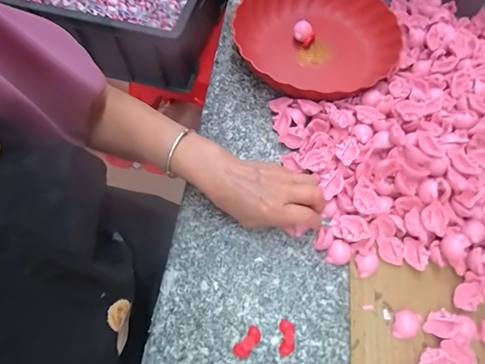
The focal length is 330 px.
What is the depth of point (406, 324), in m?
0.35
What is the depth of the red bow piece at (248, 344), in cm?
34.0
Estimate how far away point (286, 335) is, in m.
0.34
